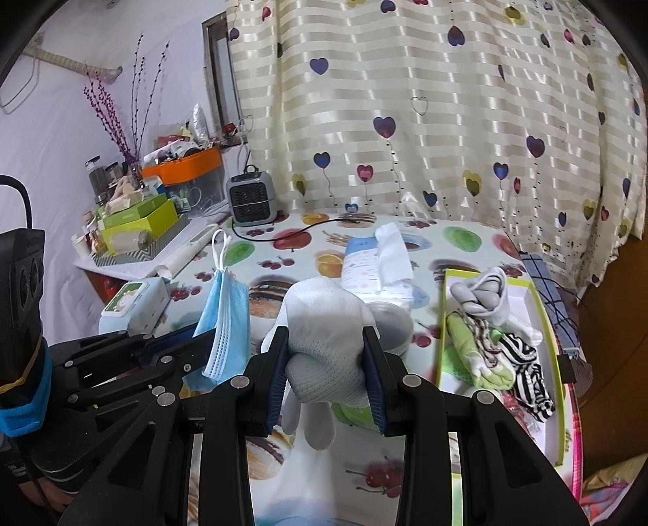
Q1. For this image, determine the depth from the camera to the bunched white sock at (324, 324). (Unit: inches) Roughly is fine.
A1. ~4in.

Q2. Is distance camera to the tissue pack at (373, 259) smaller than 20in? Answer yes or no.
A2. Yes.

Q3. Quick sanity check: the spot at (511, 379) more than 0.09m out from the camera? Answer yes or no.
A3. Yes.

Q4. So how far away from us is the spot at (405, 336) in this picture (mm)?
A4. ~224mm.

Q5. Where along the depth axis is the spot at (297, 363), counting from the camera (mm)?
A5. ~100mm.

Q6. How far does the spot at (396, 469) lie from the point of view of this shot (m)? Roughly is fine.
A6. ~0.17m.

